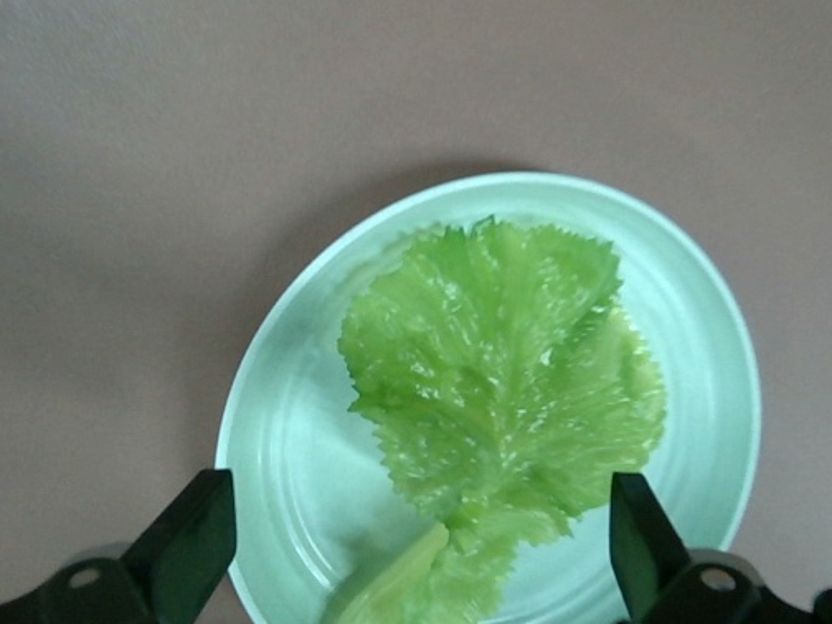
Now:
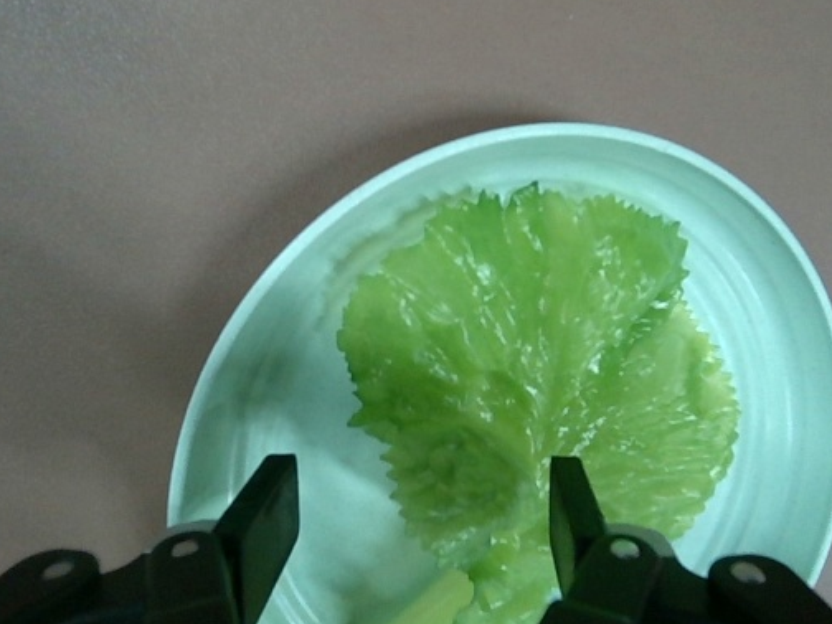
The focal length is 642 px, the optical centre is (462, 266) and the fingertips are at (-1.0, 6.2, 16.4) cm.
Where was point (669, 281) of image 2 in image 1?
[604, 290]
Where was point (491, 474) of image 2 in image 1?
[459, 445]
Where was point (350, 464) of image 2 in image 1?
[351, 441]
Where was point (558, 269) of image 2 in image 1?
[512, 284]
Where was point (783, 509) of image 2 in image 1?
[708, 472]
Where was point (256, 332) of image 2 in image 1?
[275, 343]
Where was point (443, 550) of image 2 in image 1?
[422, 503]
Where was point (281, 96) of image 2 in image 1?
[287, 157]
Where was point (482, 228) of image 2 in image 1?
[448, 255]
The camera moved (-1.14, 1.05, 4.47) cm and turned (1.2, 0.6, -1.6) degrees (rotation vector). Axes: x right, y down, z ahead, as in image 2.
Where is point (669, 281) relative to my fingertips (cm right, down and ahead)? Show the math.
Match in image 1: (604, 290)
Lens distortion: small
Without the rotation = (604, 290) rotated by (-1.2, -0.6, 1.6) degrees = (596, 307)
Disparity in x = 596 - 669 = -73 px
Pixels from centre = 596 - 462 = 134 px
Depth = (focal length * move right - pixels from centre * move ahead) / disparity = (642 * (-1.14) - 134 * 4.47) / (-73) = (-731.88 - 598.98) / (-73) = -1330.86 / (-73) = 18.2 cm
Right of the camera = (x - centre x) * depth / focal length = (669 - 462) * 18.2 / 642 = 5.9 cm
Down from the camera = (y - centre y) * depth / focal length = (281 - 266) * 18.2 / 642 = 0.4 cm
Offset = (right, down, depth) - fingertips = (5.9, 0.4, 18.2) - (-1.0, 6.2, 16.4) = (6.9, -5.8, 1.8) cm
Between the fingers? no
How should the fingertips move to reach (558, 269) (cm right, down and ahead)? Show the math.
Match in image 1: (512, 284)
Lens distortion: small
Without the rotation = (512, 284) rotated by (-1.2, -0.6, 1.6) degrees = (505, 299)
Disparity in x = 505 - 558 = -53 px
Pixels from centre = 505 - 462 = 43 px
Depth = (focal length * move right - pixels from centre * move ahead) / disparity = (642 * (-1.14) - 43 * 4.47) / (-53) = (-731.88 - 192.21) / (-53) = -924.09 / (-53) = 17.4 cm
Right of the camera = (x - centre x) * depth / focal length = (558 - 462) * 17.4 / 642 = 2.6 cm
Down from the camera = (y - centre y) * depth / focal length = (269 - 266) * 17.4 / 642 = 0.1 cm
Offset = (right, down, depth) - fingertips = (2.6, 0.1, 17.4) - (-1.0, 6.2, 16.4) = (3.6, -6.1, 1.0) cm
Between the fingers? no
